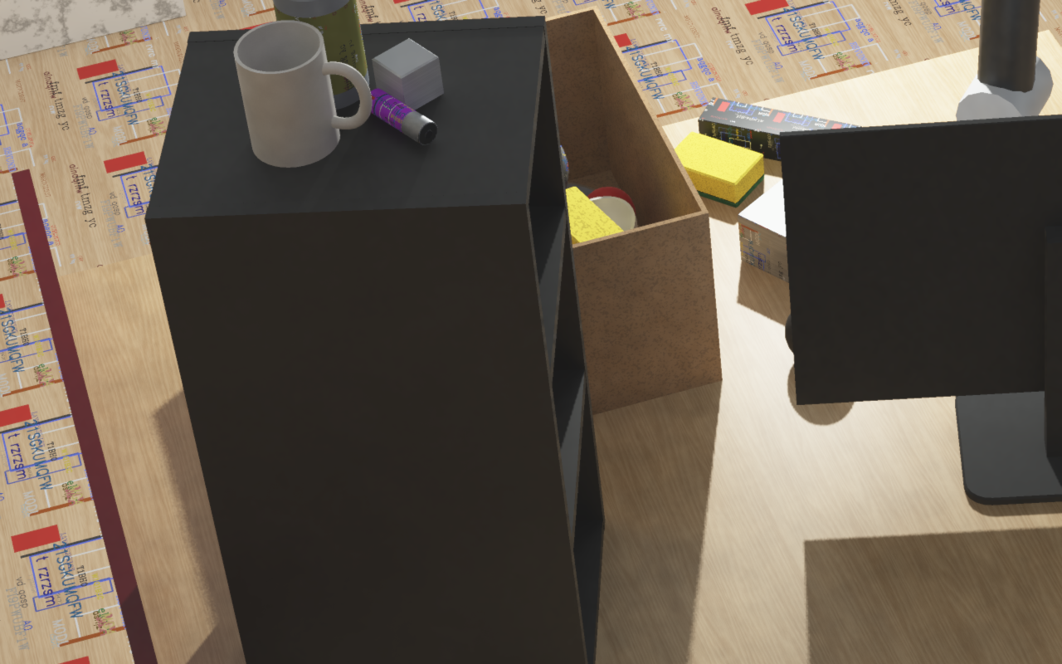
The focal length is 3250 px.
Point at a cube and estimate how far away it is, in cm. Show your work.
Location: (409, 74)
Edge pixels: (393, 47), (425, 104)
Apparent span = √((425 - 393)² + (104 - 47)²) = 65 px
Real span ≈ 5.4 cm
Distance = focal length × real span / apparent span = 3250 × 5.4 / 65 = 270.0 cm
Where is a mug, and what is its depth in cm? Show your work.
Location: (293, 93)
Edge pixels: (291, 21), (319, 159)
Apparent span = √((319 - 291)² + (159 - 21)²) = 141 px
Real span ≈ 11.5 cm
Distance = focal length × real span / apparent span = 3250 × 11.5 / 141 = 265.1 cm
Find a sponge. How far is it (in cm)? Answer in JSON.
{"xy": [720, 168], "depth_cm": 352.2}
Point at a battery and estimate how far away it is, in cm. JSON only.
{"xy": [402, 117], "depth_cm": 266.2}
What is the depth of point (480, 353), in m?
2.698
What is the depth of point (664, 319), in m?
3.240
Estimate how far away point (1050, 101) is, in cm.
360.8
